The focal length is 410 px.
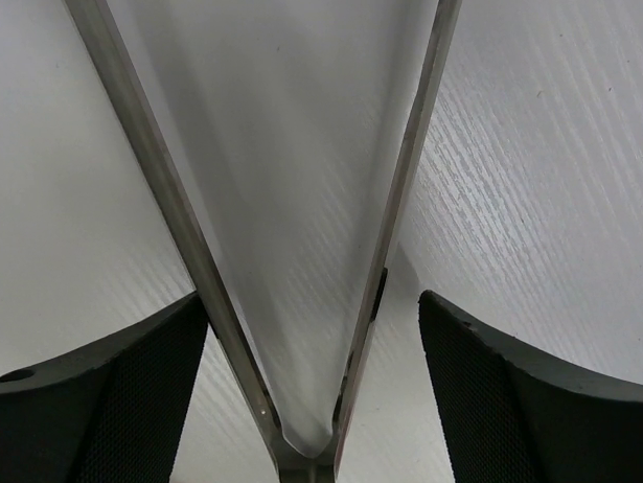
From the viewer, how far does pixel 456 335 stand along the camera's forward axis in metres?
0.113

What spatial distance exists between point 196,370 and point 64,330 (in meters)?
0.066

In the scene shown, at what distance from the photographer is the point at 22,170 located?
143mm

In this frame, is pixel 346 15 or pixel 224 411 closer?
pixel 346 15

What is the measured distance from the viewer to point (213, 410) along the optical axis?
0.562 feet

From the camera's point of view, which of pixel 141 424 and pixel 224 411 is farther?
pixel 224 411

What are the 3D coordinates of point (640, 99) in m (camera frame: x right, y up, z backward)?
(0.103, 0.046, -0.131)

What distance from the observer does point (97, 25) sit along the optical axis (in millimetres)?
128

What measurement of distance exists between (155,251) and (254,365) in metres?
0.059

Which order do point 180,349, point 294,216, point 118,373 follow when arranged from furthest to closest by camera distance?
point 294,216 > point 180,349 > point 118,373

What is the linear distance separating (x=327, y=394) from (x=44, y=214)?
128 mm

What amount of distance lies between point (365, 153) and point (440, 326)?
6.2 cm

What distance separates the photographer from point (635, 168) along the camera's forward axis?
0.137 metres

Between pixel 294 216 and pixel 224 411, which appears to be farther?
pixel 224 411

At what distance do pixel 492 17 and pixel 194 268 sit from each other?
5.09 inches

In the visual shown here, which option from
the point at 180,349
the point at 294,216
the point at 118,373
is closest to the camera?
the point at 118,373

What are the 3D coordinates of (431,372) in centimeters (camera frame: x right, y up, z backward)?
(3.8, -4.5, -14.1)

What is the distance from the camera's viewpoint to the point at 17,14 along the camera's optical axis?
12.8cm

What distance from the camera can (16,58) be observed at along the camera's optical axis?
132 mm

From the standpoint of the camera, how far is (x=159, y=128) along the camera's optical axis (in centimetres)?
13.7

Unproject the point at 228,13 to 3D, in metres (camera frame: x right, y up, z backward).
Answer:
(-0.029, 0.071, -0.127)

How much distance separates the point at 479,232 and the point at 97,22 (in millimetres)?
144

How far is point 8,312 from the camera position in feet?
0.525
